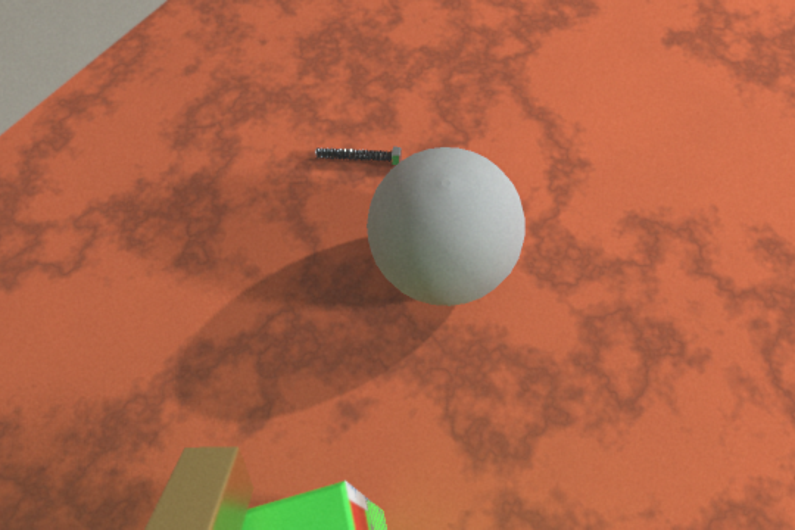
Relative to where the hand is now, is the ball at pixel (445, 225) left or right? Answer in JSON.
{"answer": "left"}
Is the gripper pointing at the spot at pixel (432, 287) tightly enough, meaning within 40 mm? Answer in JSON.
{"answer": true}
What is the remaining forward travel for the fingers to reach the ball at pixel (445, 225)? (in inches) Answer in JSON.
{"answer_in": 2.7}
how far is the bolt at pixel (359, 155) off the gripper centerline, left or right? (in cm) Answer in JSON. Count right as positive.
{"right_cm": -4.4}
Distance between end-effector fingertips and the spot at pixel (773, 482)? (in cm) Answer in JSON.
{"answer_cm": 10.8}
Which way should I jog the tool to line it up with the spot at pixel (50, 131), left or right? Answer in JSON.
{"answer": "left"}
